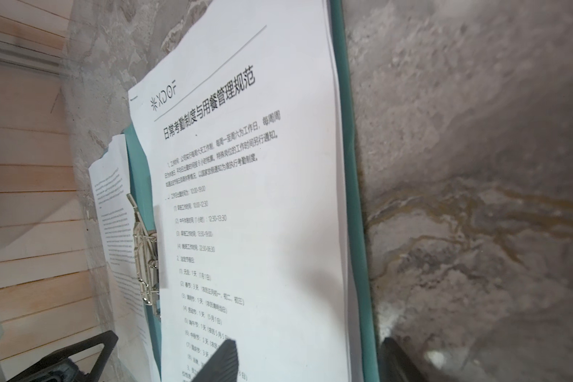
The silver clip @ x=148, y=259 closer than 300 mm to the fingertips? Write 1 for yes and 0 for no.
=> 1
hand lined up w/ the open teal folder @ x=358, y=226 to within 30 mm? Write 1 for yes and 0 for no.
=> 0
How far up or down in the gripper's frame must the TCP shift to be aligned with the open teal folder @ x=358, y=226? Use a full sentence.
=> The up/down move of the end effector in its own frame that lines it up with the open teal folder @ x=358, y=226 is 40 mm up.
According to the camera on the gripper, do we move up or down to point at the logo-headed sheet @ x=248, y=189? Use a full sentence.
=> Judging by the wrist camera, the tool tip reaches alignment with the logo-headed sheet @ x=248, y=189 by moving up.
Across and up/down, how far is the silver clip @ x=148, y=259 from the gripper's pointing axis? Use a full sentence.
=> The alignment correction needed for the silver clip @ x=148, y=259 in the gripper frame is 152 mm left and 56 mm down.
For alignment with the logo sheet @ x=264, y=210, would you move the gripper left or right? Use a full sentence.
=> From the hand's current position, the logo sheet @ x=264, y=210 is to the left.
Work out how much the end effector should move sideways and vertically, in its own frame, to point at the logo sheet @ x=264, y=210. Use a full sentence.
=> The sideways and vertical offset from the gripper's axis to the logo sheet @ x=264, y=210 is 22 mm left and 31 mm up.
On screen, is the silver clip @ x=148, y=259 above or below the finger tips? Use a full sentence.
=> In the frame, the silver clip @ x=148, y=259 is above the finger tips.
